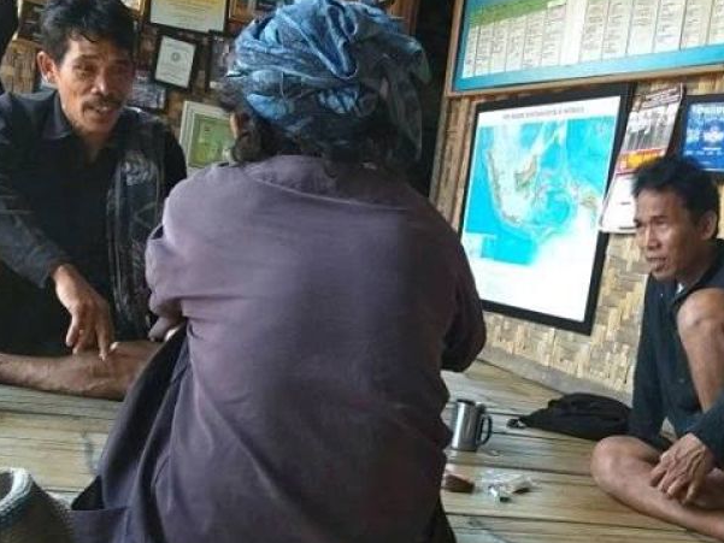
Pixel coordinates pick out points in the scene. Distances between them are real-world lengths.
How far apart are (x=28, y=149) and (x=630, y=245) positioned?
7.38 ft

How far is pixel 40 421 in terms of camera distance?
2.58m

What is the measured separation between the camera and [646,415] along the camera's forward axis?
2.88 meters

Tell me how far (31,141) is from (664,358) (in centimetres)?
173

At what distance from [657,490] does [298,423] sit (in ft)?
4.45

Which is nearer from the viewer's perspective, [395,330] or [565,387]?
[395,330]

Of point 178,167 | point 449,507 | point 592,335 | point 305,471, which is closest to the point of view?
point 305,471

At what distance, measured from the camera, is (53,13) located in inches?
107

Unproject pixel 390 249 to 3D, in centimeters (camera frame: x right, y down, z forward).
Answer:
(4, -3, 147)

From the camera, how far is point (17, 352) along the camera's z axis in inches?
117

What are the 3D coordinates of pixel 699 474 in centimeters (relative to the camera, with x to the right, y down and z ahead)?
(77, 46, 238)

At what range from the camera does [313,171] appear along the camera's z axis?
152 cm

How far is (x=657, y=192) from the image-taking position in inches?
104

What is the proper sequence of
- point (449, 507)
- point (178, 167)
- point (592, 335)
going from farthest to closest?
1. point (592, 335)
2. point (178, 167)
3. point (449, 507)

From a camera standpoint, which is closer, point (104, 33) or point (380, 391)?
point (380, 391)

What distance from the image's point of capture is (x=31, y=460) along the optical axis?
227cm

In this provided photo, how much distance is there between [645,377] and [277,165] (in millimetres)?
1669

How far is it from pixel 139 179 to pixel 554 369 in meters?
2.19

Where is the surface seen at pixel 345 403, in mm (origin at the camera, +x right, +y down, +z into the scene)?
(-22, 178, 1439)

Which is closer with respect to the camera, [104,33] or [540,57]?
[104,33]

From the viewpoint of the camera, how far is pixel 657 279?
278 cm

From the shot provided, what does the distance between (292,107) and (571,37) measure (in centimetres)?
336

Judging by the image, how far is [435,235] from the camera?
5.01 feet
